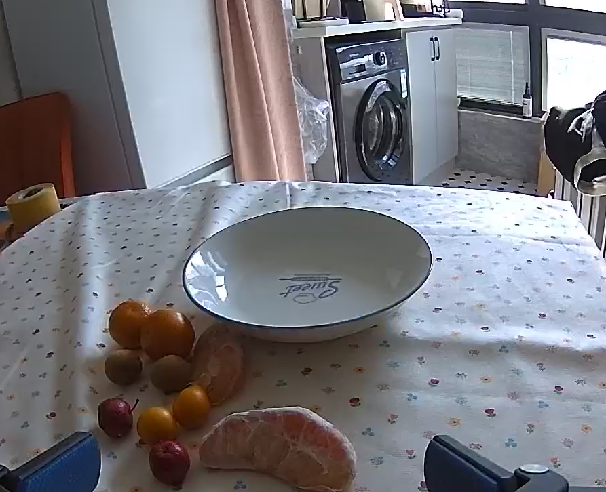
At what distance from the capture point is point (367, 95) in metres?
1.979

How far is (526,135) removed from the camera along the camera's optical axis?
2626 mm

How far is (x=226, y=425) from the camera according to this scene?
0.286 m

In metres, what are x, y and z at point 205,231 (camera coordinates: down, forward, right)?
(-0.017, 0.568, -0.109)

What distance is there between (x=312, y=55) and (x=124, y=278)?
4.740 feet

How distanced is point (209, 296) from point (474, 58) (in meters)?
2.851

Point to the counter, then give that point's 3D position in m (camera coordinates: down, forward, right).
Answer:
(503, 357), at (0.077, 0.341, 0.147)

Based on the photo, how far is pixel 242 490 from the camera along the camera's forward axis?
0.857ft

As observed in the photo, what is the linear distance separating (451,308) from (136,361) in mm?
253

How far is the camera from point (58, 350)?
396 mm

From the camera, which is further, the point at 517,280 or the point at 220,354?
the point at 517,280

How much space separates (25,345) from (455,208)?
49.5 centimetres

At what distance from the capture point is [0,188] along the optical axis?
1.256 meters

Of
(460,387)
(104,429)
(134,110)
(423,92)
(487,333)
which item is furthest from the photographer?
(423,92)

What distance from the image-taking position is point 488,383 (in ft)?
1.052

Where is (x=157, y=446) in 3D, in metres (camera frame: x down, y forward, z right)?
(0.116, 0.270, -0.085)

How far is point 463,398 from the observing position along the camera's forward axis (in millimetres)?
311

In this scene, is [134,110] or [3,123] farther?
[3,123]
